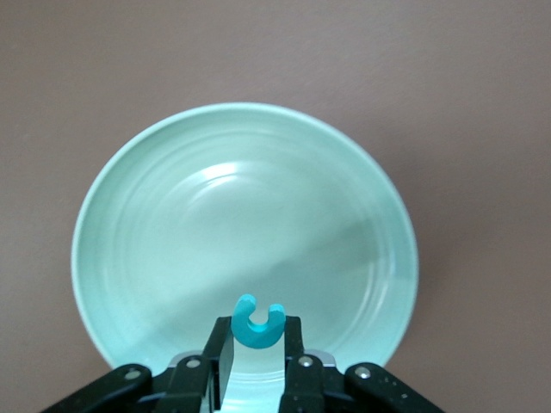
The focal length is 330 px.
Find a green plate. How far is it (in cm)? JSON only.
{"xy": [172, 215], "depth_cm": 20.3}
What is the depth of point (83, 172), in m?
0.205
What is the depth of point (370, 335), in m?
0.202
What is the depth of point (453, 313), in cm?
21.6
